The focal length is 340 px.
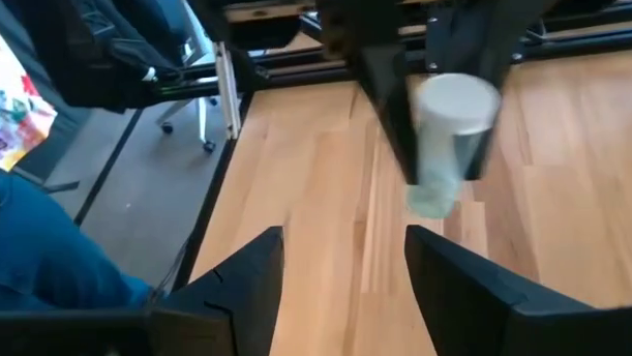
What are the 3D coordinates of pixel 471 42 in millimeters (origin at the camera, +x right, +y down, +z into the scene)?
(60, -52, 128)

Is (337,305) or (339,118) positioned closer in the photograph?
(337,305)

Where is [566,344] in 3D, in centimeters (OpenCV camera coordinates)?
(3.5, 2.4, 4.7)

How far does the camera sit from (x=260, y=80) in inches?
22.74

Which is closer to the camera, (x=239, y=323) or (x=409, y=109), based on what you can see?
(x=239, y=323)

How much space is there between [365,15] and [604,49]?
0.477 m

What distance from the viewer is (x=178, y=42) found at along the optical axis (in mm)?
1387

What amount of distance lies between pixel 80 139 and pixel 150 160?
28.16 inches

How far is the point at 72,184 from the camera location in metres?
1.956

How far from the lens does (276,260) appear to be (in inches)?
3.48

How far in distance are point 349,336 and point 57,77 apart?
1426 mm

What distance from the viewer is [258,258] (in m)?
0.079

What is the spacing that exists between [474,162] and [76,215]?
2176 mm

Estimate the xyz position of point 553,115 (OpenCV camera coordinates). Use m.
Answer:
(0.290, -0.076, 0.404)

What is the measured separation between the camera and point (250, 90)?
594mm

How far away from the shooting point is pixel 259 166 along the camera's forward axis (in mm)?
501

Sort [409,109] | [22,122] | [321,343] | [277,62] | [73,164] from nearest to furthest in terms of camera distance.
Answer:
[409,109] → [321,343] → [277,62] → [22,122] → [73,164]

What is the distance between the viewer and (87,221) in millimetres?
1763

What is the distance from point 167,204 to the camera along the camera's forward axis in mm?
1660

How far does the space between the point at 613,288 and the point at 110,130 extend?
2458mm

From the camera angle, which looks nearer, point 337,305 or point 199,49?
point 337,305

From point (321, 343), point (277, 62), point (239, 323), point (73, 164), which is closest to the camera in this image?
point (239, 323)

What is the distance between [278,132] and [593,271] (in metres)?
0.416
